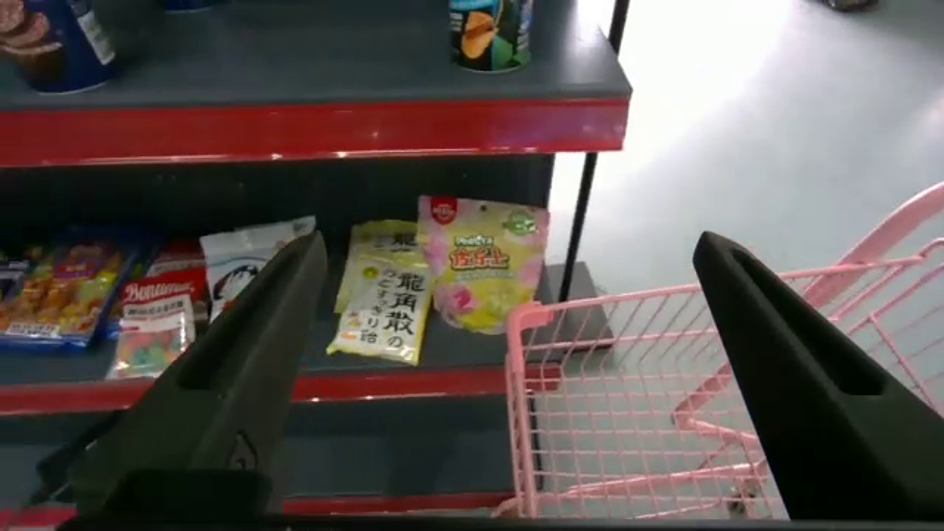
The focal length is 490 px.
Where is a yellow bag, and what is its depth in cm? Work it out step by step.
Pixel: (385, 295)
Opposite edges: (349, 303), (426, 314)
Size in pixels = sqrt((426 - 349)**2 + (314 - 303)**2) = 78 px
Physical size ~ 11.8 cm
Distance = focal length * physical size / size in pixels = 490 * 11.8 / 78 = 74.1 cm
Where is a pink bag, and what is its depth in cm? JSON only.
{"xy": [480, 266], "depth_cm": 65.8}
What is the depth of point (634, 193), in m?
1.736
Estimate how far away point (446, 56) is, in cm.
42.2
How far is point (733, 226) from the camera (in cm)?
162.6
